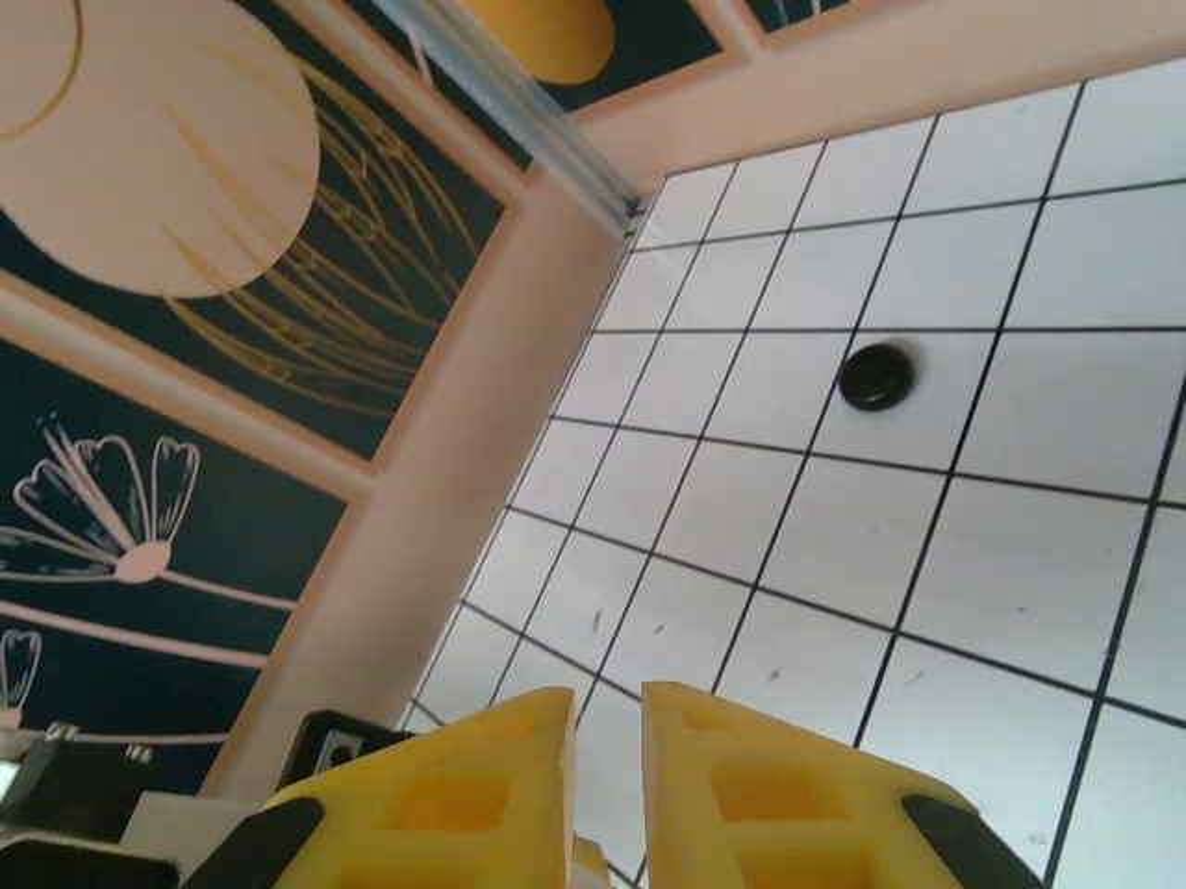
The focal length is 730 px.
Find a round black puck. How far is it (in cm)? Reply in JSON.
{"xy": [879, 371], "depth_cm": 48.0}
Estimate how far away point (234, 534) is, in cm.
63.9
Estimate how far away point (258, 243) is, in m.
0.63
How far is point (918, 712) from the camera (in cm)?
38.5
